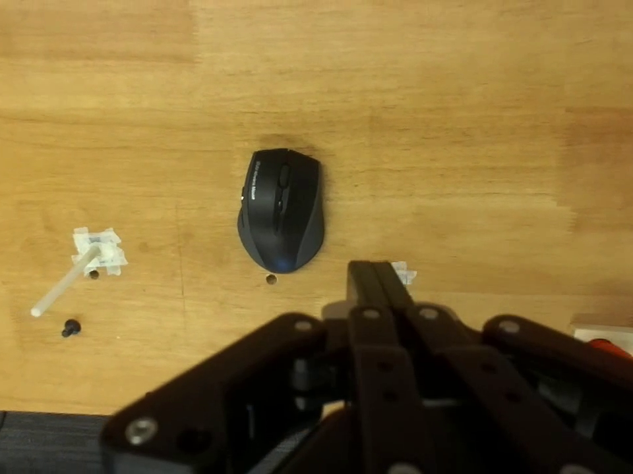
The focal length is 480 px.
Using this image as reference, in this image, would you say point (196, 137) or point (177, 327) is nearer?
point (196, 137)

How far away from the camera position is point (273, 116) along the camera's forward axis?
382 millimetres

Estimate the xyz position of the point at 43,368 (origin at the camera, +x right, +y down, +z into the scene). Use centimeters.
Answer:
(-26.9, 13.0, 45.5)

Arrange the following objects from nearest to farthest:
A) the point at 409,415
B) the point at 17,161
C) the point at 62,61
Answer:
1. the point at 409,415
2. the point at 62,61
3. the point at 17,161

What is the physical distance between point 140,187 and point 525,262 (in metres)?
0.330

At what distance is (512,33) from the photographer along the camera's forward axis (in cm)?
36.6

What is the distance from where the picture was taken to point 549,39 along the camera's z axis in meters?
0.367

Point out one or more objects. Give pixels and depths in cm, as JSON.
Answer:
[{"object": "whole mouse", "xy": [280, 210], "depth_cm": 36.9}]

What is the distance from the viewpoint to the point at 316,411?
12.6 cm

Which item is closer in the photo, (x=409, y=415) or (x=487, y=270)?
(x=409, y=415)

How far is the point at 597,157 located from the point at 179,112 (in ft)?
1.079

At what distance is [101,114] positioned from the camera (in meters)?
0.382

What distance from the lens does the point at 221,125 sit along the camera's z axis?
1.262ft

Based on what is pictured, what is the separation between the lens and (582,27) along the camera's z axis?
0.365 meters

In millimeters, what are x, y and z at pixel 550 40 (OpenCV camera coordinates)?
(169, -143, 367)

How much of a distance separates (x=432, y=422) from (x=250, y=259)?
0.339 meters

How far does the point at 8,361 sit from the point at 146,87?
1.000 ft

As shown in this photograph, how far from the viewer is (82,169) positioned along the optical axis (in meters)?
0.396
